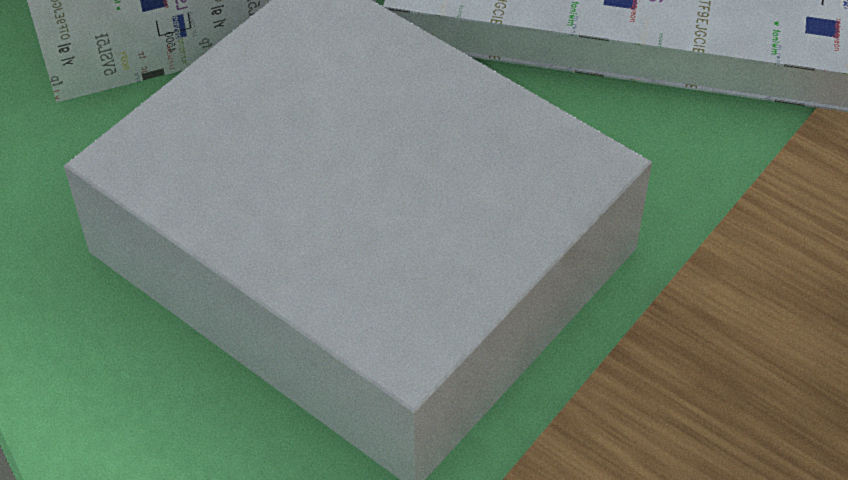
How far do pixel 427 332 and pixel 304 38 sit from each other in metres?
0.131

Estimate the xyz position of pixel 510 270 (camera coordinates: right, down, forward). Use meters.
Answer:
(0.027, 0.009, 0.467)

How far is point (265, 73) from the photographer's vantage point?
1.700ft

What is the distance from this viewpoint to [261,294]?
0.461 meters

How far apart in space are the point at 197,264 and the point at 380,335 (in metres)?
0.065

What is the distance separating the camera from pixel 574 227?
47.7 cm

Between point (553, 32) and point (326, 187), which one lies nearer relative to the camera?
point (326, 187)

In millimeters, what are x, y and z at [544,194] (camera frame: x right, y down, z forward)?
(39, -15, 485)

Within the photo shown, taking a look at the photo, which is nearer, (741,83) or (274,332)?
(274,332)

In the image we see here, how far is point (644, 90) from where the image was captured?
579 mm

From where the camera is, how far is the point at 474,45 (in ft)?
1.917

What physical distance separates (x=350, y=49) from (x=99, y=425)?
0.154m

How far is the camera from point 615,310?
1.696ft

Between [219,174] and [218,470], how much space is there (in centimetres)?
9.5

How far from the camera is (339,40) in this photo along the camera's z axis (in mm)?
528

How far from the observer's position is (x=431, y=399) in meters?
0.443

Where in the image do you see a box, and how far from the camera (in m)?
(362, 219), 0.479 m

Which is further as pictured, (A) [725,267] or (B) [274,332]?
(A) [725,267]
